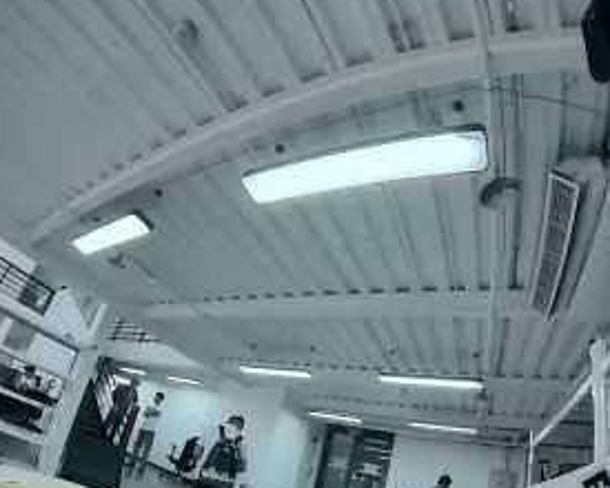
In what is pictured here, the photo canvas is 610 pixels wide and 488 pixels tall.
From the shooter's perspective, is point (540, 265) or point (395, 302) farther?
point (395, 302)

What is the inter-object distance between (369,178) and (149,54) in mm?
1362

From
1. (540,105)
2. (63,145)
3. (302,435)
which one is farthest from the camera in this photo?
(302,435)

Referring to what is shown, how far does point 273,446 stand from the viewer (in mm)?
4976

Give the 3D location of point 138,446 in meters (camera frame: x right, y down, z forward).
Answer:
(-3.394, 3.912, 5.387)

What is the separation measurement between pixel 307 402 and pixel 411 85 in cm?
561.3

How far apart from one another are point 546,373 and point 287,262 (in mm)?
3507

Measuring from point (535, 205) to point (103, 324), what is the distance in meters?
5.008

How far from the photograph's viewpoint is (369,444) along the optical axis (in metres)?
5.014

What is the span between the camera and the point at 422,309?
2.797 meters

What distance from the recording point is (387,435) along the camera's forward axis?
500.4 centimetres

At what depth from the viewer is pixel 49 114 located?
2.133 meters

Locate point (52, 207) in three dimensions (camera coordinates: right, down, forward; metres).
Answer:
(-2.601, -0.519, 3.074)

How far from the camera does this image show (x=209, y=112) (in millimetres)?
1987

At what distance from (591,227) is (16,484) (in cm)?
317.6

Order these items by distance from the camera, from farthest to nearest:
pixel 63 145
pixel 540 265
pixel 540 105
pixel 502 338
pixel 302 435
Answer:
pixel 302 435
pixel 502 338
pixel 63 145
pixel 540 265
pixel 540 105

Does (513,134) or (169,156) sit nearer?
(513,134)

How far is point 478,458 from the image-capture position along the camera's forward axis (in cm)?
440.5

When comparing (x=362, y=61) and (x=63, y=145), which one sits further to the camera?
(x=63, y=145)

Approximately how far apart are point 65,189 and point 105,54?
63.82 inches

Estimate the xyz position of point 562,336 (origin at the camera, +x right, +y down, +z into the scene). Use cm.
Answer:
(257.8, 76.6, 280.2)

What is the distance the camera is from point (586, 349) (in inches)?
111.06

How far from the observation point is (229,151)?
221.1 cm
